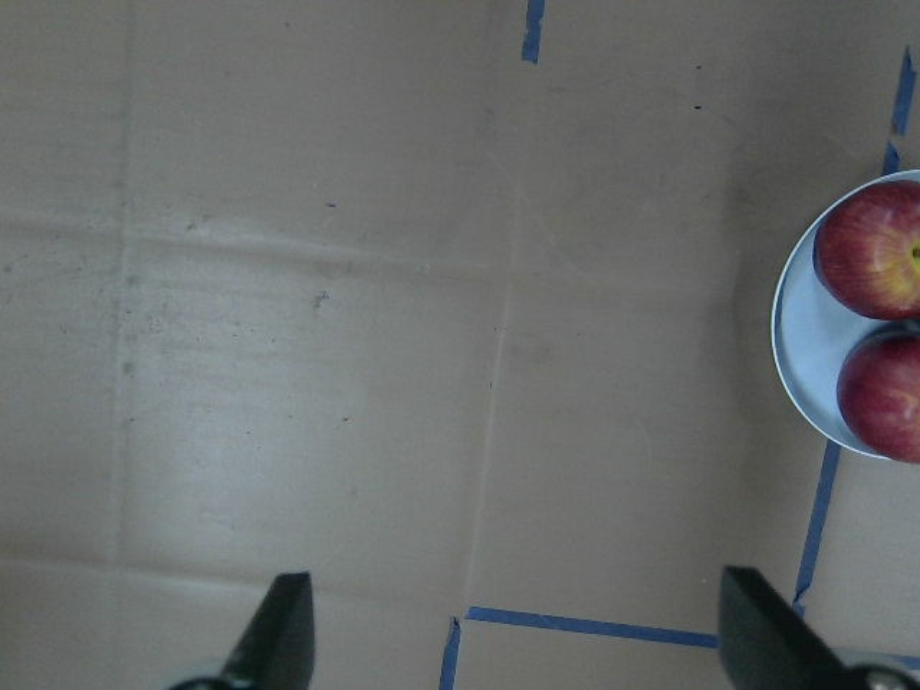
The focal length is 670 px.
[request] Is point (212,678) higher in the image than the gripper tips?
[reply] no
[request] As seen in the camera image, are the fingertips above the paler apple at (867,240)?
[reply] no
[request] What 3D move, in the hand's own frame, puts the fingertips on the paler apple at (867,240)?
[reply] 20.5 centimeters to the right, then 9.1 centimeters up, then 21.0 centimeters forward
